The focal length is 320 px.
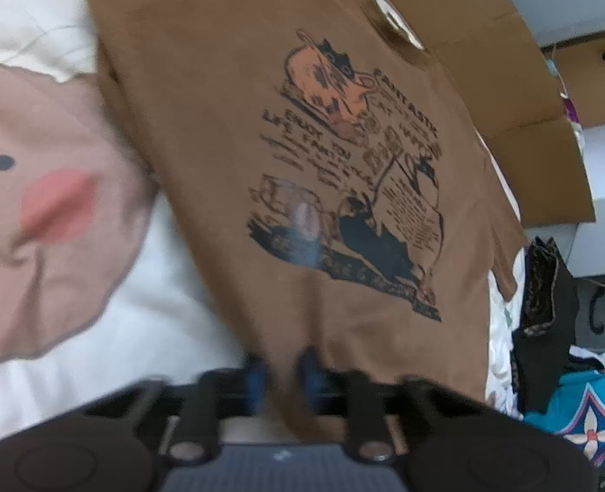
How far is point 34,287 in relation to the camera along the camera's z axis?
0.095 meters

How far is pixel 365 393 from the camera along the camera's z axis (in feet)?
0.272

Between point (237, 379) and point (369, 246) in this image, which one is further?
point (369, 246)

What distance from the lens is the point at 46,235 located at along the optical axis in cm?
10.3

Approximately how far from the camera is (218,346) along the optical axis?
0.145 m

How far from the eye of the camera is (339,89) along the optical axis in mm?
222

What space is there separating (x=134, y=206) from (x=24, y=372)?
0.088 metres

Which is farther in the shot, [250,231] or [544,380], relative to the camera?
[544,380]

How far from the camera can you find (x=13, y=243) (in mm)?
92

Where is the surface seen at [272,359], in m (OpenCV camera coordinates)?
(-0.012, 0.048, 0.131)

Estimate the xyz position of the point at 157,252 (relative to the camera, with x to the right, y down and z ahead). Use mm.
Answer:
(-65, 2, 134)

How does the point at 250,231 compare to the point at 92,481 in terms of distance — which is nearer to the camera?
the point at 92,481

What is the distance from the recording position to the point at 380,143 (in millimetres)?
244

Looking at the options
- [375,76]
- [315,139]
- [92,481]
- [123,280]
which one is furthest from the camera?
[375,76]

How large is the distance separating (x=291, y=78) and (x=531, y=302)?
593mm

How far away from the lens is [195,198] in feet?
0.422

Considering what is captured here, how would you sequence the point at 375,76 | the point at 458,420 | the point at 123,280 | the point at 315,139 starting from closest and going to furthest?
the point at 458,420 < the point at 123,280 < the point at 315,139 < the point at 375,76

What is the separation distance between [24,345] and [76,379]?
0.087 feet

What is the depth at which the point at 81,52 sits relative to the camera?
0.392 feet

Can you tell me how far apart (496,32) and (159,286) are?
0.675 meters

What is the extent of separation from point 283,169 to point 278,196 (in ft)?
0.061

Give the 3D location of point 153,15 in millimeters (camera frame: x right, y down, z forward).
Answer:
(-79, -131, 131)

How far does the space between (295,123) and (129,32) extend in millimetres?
111
